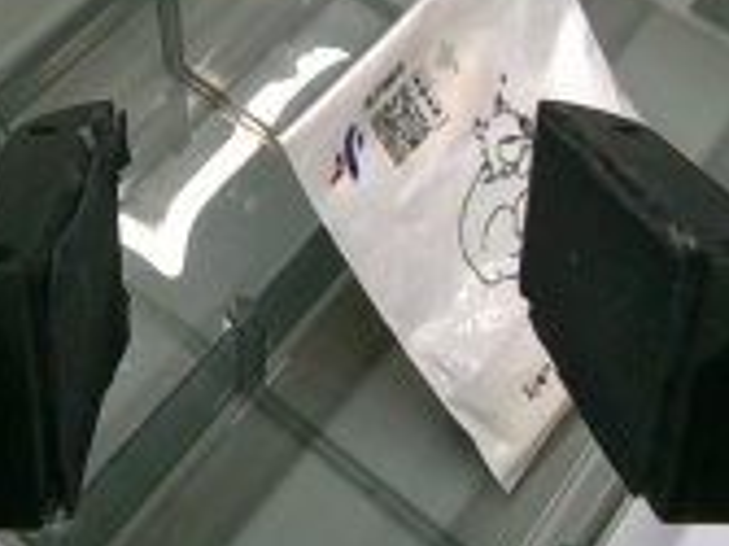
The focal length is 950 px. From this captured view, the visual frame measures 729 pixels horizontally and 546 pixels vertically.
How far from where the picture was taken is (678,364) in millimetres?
84

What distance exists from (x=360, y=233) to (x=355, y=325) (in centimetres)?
3.8

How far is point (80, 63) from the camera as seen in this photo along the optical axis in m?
0.193

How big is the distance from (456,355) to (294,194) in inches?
2.20

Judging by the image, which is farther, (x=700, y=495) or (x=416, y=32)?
(x=416, y=32)

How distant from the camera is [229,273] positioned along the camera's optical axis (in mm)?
203

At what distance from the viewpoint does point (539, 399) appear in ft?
0.618

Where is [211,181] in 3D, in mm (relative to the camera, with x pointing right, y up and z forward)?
(-35, 21, 211)

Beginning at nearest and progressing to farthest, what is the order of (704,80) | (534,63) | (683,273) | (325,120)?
(683,273)
(325,120)
(534,63)
(704,80)

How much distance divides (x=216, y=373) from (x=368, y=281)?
3.1cm

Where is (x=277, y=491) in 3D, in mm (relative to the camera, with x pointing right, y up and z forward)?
(-17, -42, 186)

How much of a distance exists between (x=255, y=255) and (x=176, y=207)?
0.82 inches

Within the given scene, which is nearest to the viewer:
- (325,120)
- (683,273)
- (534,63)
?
(683,273)

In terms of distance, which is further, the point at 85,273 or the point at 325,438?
the point at 325,438

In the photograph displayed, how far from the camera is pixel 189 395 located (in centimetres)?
16.1

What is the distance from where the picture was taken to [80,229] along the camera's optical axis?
0.086 m

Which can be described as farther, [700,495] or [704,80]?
[704,80]

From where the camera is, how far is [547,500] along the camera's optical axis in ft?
0.628

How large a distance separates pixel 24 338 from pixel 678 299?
0.176ft

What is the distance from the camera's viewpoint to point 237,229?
8.16 inches

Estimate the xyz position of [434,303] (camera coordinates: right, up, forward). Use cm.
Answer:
(1.2, -0.5, 17.8)

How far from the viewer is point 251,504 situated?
18.5 centimetres
